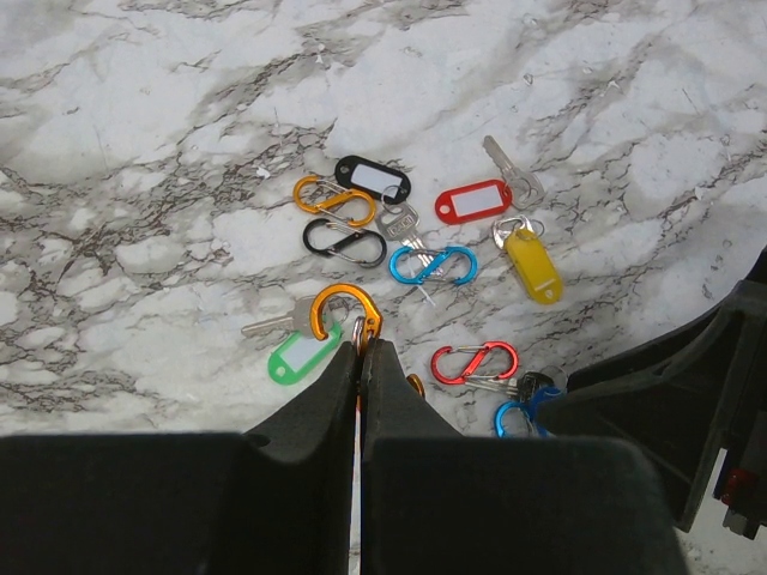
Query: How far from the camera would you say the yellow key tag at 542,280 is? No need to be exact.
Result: 28 cm
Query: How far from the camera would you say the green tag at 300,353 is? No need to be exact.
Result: 27 cm
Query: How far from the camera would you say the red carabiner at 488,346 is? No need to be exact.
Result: 27 cm
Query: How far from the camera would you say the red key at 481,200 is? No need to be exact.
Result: 29 cm
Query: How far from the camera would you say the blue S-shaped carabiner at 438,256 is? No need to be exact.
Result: 28 cm
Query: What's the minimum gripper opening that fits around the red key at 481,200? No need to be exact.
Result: 2 cm
